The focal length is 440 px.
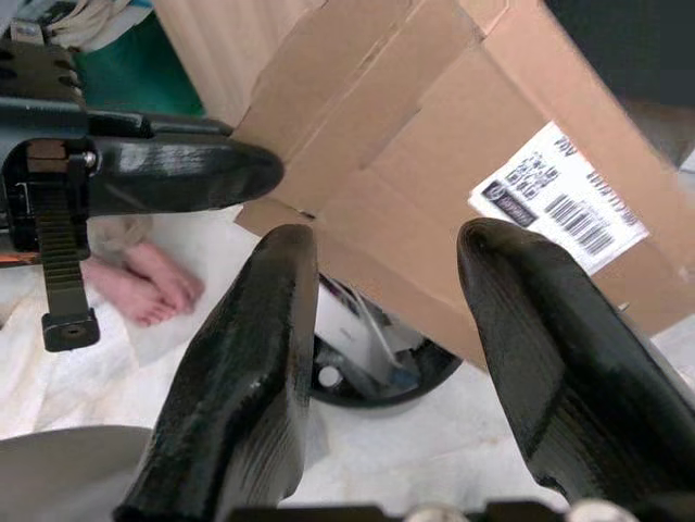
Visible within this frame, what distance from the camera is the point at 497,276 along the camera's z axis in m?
0.075

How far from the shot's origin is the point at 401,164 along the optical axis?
196 millimetres

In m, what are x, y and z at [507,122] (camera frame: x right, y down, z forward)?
(0.072, -0.056, 0.187)

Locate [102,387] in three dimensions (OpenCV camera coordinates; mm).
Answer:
(-455, 259, 859)

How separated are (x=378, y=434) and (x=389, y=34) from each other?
2.229ft

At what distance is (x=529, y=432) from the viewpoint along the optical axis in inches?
2.84

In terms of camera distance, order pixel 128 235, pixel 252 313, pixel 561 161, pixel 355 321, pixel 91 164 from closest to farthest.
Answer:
1. pixel 252 313
2. pixel 91 164
3. pixel 561 161
4. pixel 355 321
5. pixel 128 235

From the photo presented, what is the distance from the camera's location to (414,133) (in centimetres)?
18.6

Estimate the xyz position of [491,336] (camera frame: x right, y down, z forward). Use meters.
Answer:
(0.029, 0.016, 0.083)

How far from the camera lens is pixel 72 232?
14.3cm

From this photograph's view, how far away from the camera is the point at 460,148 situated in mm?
194

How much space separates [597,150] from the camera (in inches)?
7.87

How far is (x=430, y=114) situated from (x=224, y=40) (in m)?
0.695

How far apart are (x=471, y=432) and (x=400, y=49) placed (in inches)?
26.46

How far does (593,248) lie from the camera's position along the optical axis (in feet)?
0.763

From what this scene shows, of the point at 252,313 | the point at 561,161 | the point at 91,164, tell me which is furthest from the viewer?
the point at 561,161

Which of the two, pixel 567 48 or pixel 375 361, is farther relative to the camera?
pixel 375 361

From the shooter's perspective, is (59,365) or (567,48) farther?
(59,365)

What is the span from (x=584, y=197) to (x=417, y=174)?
0.087m

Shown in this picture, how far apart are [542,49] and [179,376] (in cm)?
17.5

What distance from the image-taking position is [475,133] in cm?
18.9

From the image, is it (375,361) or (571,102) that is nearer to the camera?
(571,102)

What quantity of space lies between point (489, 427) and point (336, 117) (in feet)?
2.165
